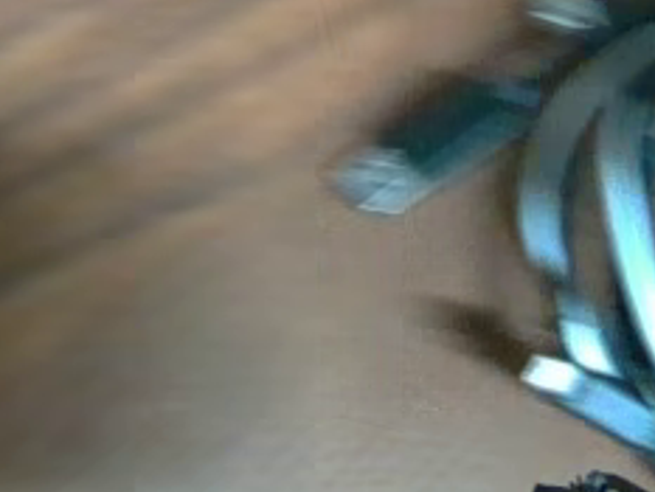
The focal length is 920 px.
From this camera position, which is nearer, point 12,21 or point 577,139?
point 12,21

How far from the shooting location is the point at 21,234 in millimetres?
178

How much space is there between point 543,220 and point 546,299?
0.70 inches

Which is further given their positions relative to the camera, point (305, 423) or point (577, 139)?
point (577, 139)

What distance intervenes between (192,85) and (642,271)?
106 mm

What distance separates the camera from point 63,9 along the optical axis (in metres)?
0.191

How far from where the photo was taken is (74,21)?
19.2 centimetres

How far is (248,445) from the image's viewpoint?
0.187 m

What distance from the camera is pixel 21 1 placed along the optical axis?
0.188 m

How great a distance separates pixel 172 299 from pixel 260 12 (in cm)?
7.0

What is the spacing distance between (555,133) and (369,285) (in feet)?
0.190

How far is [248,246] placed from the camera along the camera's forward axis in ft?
0.643

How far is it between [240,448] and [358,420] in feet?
0.086

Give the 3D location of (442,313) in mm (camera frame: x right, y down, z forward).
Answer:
(24, 15, 210)

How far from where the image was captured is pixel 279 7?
0.211m

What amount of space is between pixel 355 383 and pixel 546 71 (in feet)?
0.301

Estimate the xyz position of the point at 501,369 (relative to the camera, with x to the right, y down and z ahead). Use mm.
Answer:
(36, 27, 212)

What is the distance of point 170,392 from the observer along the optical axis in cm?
18.3

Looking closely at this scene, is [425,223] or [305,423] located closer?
[305,423]

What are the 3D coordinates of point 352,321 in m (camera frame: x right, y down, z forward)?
(0.004, 0.016, 0.201)

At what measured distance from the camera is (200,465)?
183 millimetres
